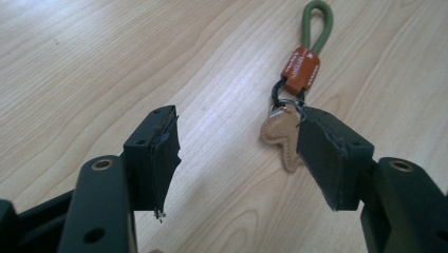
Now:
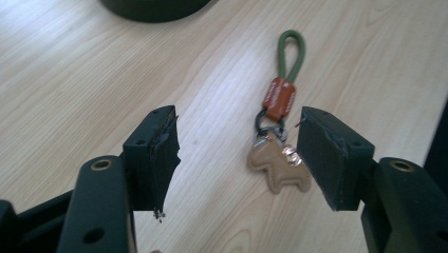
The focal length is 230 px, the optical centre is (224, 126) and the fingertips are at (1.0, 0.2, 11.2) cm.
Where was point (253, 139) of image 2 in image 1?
[268, 111]
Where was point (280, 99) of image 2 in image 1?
[303, 70]
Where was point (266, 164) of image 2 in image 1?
[282, 139]
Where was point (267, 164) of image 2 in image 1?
[283, 139]
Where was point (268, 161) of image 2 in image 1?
[285, 135]
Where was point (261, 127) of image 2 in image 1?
[279, 98]
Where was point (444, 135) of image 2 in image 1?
out of view
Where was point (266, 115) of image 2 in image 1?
[285, 87]
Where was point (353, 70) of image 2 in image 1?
[384, 50]
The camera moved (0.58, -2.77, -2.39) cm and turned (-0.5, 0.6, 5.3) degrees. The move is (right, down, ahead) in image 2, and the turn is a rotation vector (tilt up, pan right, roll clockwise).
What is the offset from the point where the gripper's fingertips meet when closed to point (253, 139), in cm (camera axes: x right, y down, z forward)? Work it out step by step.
Same point in image 1: (268, 111)
Lens distortion: small
Corrected for the turn = (268, 111) rotated by (0.5, -0.6, -5.3) degrees = (264, 105)
Parallax in y = 105 − 139 = -34 px
Pixels from centre = 105 − 126 = -21 px
Depth = (focal length × move down − pixels from centre × move ahead) / parallax = (230 × (-2.77) − (-21) × (-2.39)) / (-34) = (-637.1 − 50.19) / (-34) = -687.29 / (-34) = 20.2 cm
Right of the camera = (x − centre x) × depth / focal length = (253 − 224) × 20.2 / 230 = 2.5 cm
Down from the camera = (y − centre y) × depth / focal length = (139 − 126) × 20.2 / 230 = 1.1 cm
Offset = (right, down, depth) − fingertips = (2.5, 1.1, 20.2) − (1.0, 0.2, 11.2) = (1.5, 0.9, 9.0) cm
Is that point where the fingertips would close? no
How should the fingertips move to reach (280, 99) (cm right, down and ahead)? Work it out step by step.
Same point in image 1: (303, 70)
Lens distortion: small
Corrected for the turn = (303, 70) rotated by (0.5, -0.6, -5.3) degrees = (295, 61)
Parallax in y = 61 − 99 = -38 px
Pixels from centre = 61 − 126 = -65 px
Depth = (focal length × move down − pixels from centre × move ahead) / parallax = (230 × (-2.77) − (-65) × (-2.39)) / (-38) = (-637.1 − 155.35) / (-38) = -792.45 / (-38) = 20.9 cm
Right of the camera = (x − centre x) × depth / focal length = (280 − 224) × 20.9 / 230 = 5.1 cm
Down from the camera = (y − centre y) × depth / focal length = (99 − 126) × 20.9 / 230 = -2.5 cm
Offset = (right, down, depth) − fingertips = (5.1, -2.5, 20.9) − (1.0, 0.2, 11.2) = (4.1, -2.7, 9.7) cm
Is that point where the fingertips would close? no
